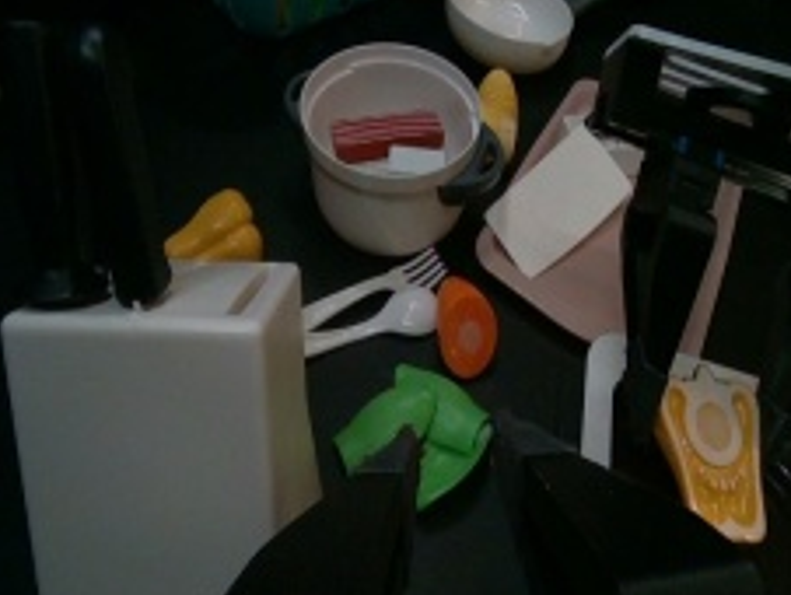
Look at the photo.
If the white block at x=155, y=435 were dragged vertically to the bottom of the photo, would the bottom-right quarter contain it?
no

If the image were wrongly displayed as its mirror image, which way would one look from the small tomato at x=463, y=330 to find the white block at x=155, y=435, right or left?
right

